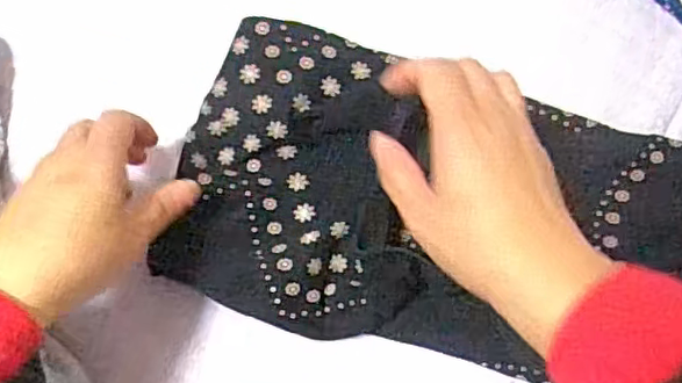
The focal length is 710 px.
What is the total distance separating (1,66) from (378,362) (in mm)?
317

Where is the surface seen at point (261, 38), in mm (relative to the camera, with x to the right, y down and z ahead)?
(-48, -93, 435)

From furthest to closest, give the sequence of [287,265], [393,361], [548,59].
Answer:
[548,59] > [393,361] > [287,265]

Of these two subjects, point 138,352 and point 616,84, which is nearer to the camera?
point 138,352

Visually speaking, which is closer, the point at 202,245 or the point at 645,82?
the point at 202,245

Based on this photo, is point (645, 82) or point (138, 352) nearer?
point (138, 352)

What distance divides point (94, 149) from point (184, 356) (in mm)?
148

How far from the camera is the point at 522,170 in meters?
0.31

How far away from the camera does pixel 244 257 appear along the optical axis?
0.43 metres

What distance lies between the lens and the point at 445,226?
0.31 meters

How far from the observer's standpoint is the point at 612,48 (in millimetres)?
493

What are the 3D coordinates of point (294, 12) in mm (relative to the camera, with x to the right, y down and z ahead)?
(-36, -140, 553)

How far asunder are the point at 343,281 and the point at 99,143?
16.0 centimetres

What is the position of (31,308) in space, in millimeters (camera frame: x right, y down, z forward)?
(-130, 49, 304)

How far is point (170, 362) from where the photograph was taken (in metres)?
0.44

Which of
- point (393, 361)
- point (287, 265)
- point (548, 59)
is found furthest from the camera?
point (548, 59)

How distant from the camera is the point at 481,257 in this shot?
0.997 ft

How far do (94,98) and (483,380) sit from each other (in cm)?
34.8

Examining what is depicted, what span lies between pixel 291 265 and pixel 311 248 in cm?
1.9

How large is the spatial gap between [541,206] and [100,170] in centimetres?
20.9

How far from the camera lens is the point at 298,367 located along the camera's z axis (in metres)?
0.46

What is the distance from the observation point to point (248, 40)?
1.438 ft

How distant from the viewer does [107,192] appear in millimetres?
348
